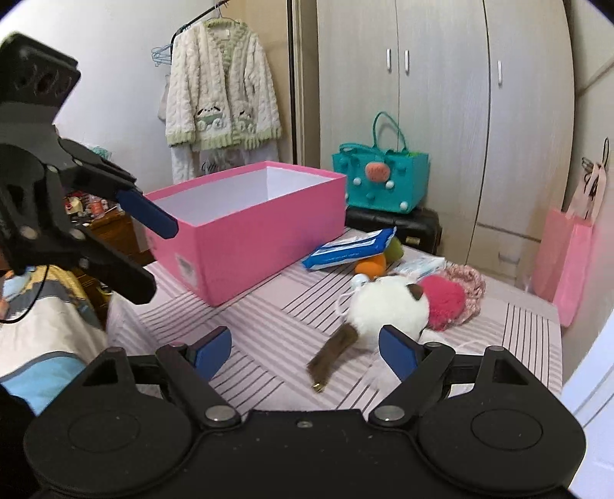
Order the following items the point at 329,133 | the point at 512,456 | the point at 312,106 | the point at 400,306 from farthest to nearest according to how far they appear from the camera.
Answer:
1. the point at 312,106
2. the point at 329,133
3. the point at 400,306
4. the point at 512,456

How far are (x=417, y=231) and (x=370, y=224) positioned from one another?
16.9 centimetres

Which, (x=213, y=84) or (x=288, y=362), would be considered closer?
(x=288, y=362)

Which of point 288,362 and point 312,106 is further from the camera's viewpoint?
point 312,106

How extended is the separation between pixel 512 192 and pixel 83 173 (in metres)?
1.179

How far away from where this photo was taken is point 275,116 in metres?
1.245

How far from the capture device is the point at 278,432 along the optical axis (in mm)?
52

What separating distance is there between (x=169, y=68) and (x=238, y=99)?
2.347 feet

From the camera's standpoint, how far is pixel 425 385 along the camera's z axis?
70 mm

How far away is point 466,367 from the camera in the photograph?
0.077 metres

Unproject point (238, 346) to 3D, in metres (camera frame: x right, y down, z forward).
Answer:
(-0.070, 0.083, 0.292)

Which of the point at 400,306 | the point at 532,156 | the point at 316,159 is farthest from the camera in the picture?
the point at 316,159

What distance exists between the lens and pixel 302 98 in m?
1.248

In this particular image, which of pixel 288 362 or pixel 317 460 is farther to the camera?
pixel 288 362

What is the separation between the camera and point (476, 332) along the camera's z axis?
0.294m

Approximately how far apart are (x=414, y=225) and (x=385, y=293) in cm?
74.1

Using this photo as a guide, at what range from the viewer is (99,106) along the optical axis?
3.632ft

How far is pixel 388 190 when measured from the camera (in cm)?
93.5

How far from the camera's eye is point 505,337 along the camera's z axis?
283 mm

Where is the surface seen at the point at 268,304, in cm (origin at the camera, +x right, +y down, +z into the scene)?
(-4.5, 4.6, 35.5)

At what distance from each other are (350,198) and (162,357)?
1.021 metres

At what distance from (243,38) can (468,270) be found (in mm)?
1385

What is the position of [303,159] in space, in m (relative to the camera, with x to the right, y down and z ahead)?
(-0.002, -0.559, 1.410)
